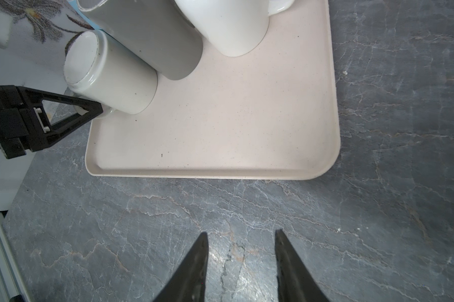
Prompt: In the approach direction, what's the distance between the fingertips and the white mug seen at 231,21? Answer in inches. Round it. Digits only.
Response: 6

Prompt: From the fingertips, how would one move along the gripper's axes to arrive at the tray seen at 244,120? Answer in inches. Round it.
Response: 0 to the right, then 1 up, then 5 forward

Prompt: Need to align with the white mug seen at 231,21: what's my horizontal and vertical correction? Answer in inches. Round it.
Response: 0 to the left, then 4 up

